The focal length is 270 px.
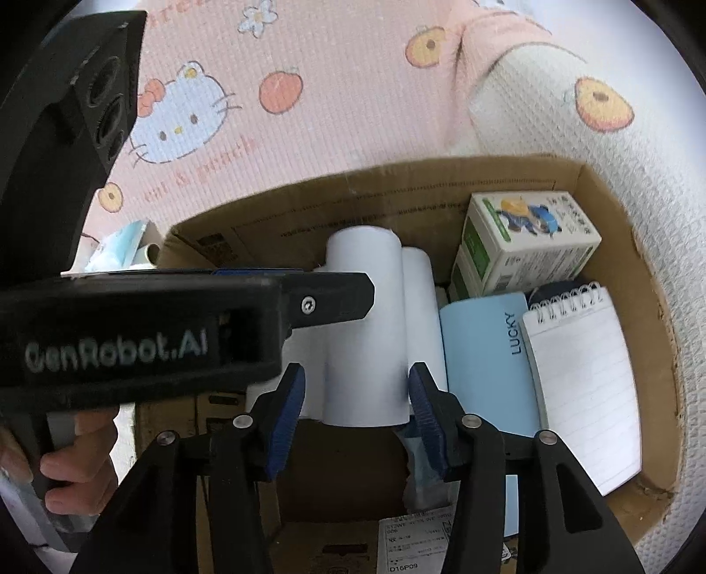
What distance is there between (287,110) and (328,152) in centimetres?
9.3

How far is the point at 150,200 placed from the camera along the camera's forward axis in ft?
1.246

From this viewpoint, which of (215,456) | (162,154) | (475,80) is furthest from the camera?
(162,154)

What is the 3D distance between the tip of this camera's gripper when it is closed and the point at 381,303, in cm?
3.5

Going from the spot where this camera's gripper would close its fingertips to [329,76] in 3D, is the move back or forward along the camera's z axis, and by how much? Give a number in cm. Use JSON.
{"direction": "forward", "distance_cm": 14.7}

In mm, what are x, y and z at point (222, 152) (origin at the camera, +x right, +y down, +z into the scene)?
(-213, -231, 361)

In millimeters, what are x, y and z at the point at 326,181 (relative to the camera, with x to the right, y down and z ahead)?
(-14, -61, 137)

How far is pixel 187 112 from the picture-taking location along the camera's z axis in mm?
281

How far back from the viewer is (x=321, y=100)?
0.308 meters

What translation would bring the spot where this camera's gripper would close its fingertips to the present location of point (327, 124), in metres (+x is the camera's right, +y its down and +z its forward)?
(-0.038, -0.283, 0.207)

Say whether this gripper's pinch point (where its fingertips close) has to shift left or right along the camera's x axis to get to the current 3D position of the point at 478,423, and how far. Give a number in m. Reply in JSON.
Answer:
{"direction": "right", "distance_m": 0.041}

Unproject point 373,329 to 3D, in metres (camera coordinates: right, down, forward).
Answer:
(0.010, 0.017, 0.131)

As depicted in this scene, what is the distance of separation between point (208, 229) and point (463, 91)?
327 millimetres

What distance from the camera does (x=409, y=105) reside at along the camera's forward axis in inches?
11.33

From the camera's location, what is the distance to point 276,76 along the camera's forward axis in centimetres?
27.3

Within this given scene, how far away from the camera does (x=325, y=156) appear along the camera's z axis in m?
0.377

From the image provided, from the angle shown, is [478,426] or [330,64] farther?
[330,64]

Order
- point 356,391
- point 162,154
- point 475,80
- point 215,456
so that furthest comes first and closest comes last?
point 162,154
point 475,80
point 356,391
point 215,456

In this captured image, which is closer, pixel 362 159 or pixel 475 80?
pixel 475 80

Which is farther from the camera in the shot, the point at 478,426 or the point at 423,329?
the point at 423,329

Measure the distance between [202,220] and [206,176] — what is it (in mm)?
326

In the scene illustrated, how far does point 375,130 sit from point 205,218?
0.935 feet

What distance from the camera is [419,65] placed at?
0.238 metres

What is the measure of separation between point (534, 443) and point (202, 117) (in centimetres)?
48.6

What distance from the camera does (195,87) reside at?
252 mm

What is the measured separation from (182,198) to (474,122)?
488 millimetres

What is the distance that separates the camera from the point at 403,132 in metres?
0.320
